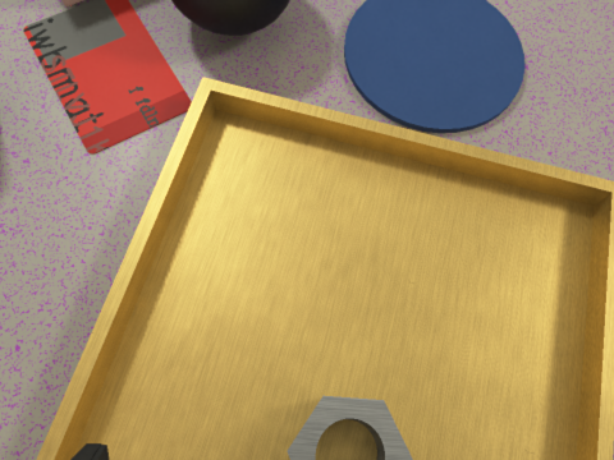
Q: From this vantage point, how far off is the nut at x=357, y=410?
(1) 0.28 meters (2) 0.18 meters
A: 2
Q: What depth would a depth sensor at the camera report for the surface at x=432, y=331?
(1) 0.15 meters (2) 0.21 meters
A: 2
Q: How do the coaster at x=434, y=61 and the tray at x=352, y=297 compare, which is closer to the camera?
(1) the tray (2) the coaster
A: 1
